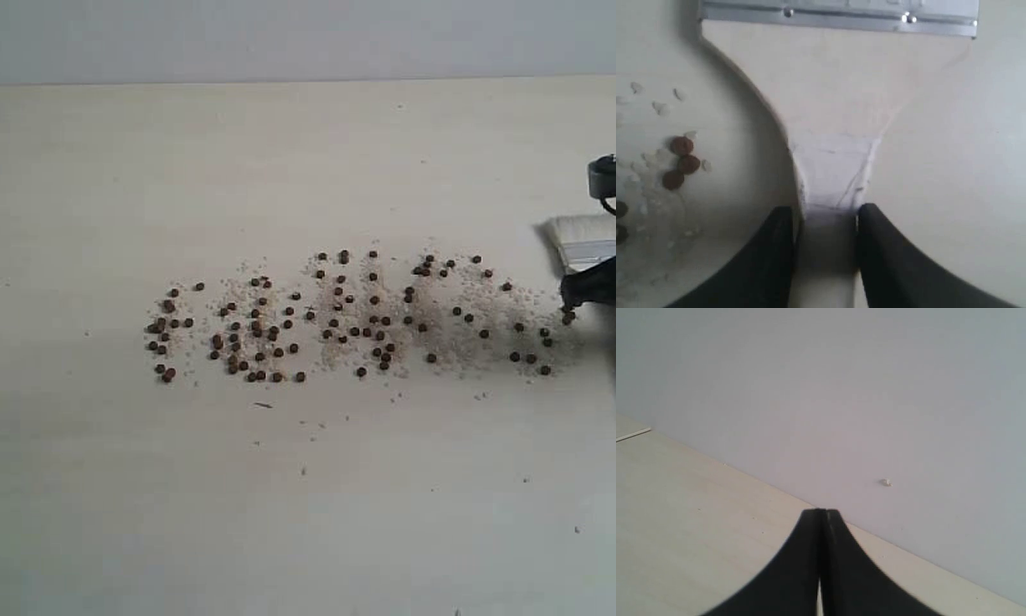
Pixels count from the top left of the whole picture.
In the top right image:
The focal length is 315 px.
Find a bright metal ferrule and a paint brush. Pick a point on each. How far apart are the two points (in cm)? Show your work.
Bright metal ferrule: at (840, 16), depth ≈ 10.1 cm
Paint brush: at (834, 96), depth ≈ 10.3 cm
Gap across the image ≈ 2.5 cm
Depth gap = 10.3 - 10.1 = 0.2 cm
Straight-line distance = sqrt(gap across the image^2 + depth gap^2) = sqrt(2.5^2 + 0.2^2) = 2.5 cm
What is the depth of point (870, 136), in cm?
10.6
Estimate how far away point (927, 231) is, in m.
0.142
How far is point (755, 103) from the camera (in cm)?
12.2
